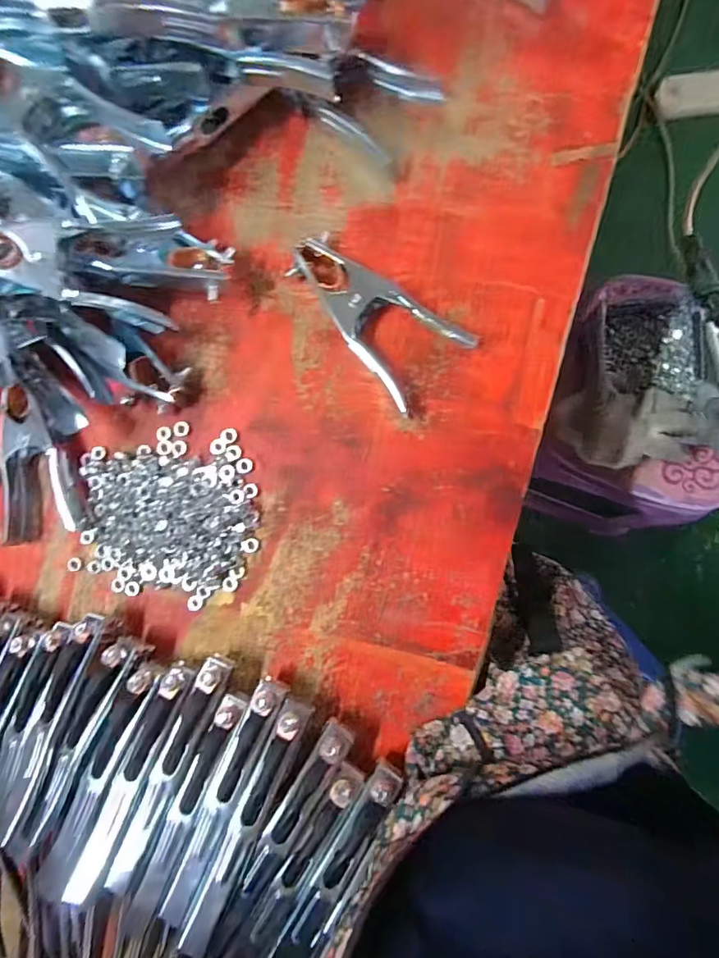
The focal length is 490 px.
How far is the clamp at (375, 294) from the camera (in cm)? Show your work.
Endpoints: (302, 241), (408, 418)
True span ≈ 16.8 cm
Span in pixels = √((408 - 302)² + (418 - 241)²) = 206 px
Distance from the camera = focal length · true span / span in pixels = 490 · 16.8 / 206 = 40.0 cm
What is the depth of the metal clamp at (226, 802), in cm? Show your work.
Endpoints: (275, 681), (165, 922)
True span ≈ 19.4 cm
Span in pixels = √((275 - 165)² + (922 - 681)²) = 265 px
Distance from the camera = focal length · true span / span in pixels = 490 · 19.4 / 265 = 35.9 cm
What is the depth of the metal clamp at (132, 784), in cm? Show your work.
Endpoints: (182, 663), (74, 908)
True span ≈ 20.2 cm
Span in pixels = √((182 - 74)² + (908 - 663)²) = 268 px
Distance from the camera = focal length · true span / span in pixels = 490 · 20.2 / 268 = 36.9 cm
